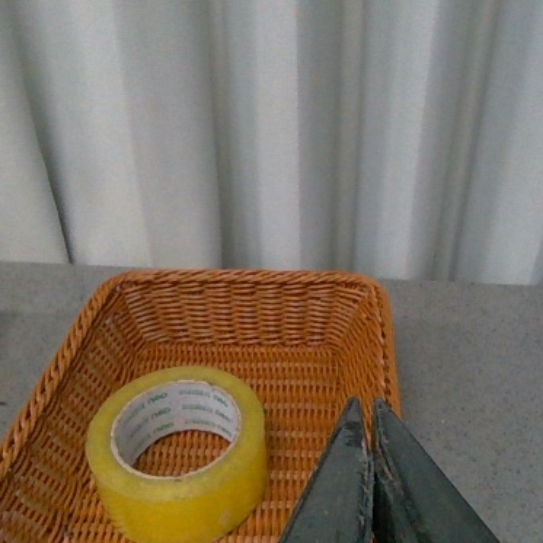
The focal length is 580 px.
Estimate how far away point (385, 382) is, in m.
0.398
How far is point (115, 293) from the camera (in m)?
0.501
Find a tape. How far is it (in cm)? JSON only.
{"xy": [181, 511], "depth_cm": 33.0}
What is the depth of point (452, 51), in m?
0.521
